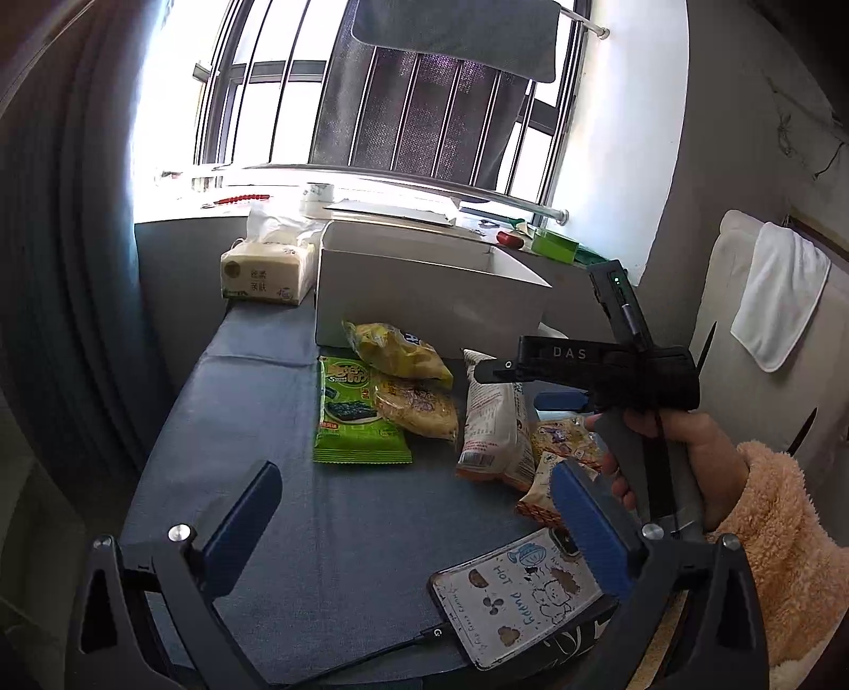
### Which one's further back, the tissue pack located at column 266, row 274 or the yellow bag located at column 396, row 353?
the tissue pack

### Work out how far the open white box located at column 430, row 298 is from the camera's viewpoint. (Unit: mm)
roughly 360 millimetres

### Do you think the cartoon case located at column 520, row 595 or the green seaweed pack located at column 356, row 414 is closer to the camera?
the cartoon case

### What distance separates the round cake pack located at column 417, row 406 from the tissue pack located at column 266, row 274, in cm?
roughly 31.0 centimetres

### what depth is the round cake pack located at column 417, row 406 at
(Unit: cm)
roughly 27.6 centimetres

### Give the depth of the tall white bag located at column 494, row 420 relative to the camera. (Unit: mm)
roughly 257 millimetres

